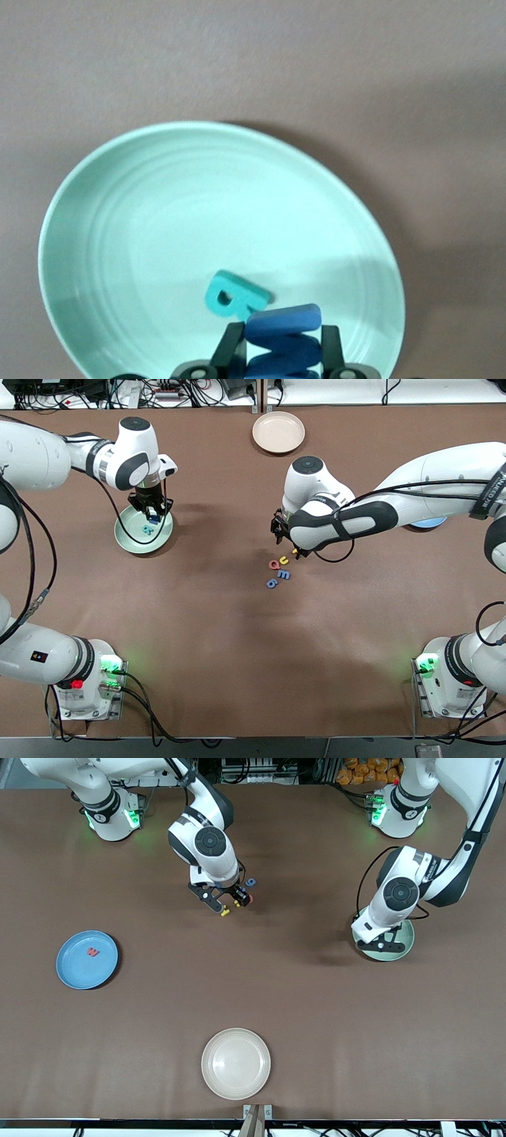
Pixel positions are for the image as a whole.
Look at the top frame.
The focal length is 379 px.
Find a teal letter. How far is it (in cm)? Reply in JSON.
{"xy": [235, 295], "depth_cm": 21.0}
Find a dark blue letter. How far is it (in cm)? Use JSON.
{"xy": [281, 352], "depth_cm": 15.3}
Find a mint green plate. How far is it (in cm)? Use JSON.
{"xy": [119, 220], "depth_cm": 21.4}
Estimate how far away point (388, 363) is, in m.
0.19
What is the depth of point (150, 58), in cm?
18.8
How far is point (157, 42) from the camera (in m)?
0.18
